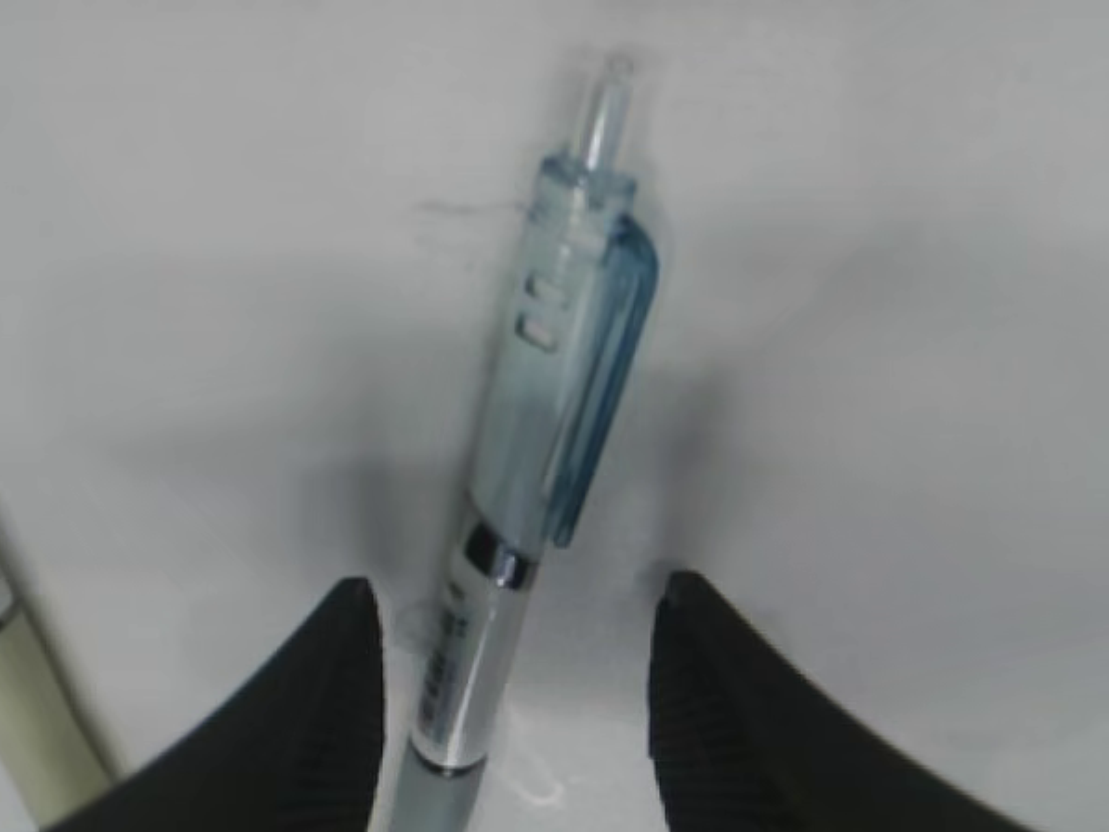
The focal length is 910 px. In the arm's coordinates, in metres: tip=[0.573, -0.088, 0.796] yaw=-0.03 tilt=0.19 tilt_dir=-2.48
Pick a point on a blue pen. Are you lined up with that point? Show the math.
Blue pen: at (534, 448)
Spot straight below the gripper: (509, 602)
Error right in the image: about 0.002 m
Error up in the image: about 0.025 m
Image right, in the arm's axes = (cos(yaw), sin(yaw)) = (cos(-0.03), sin(-0.03)) = (1.000, -0.030)
Image up, in the arm's axes = (-sin(yaw), cos(yaw)) = (0.030, 1.000)
Move = error right * image right + error up * image up = 0.002 * (1.000, -0.030) + 0.025 * (0.030, 1.000) = (0.003, 0.025) m
Goal = tip + move = (0.573, -0.088) + (0.003, 0.025) = (0.576, -0.063) m
Length of the move = sqrt(0.003^2 + 0.025^2) = 0.025 m
Lined up (within 0.02 m)? 0.025 >= 0.02, so no
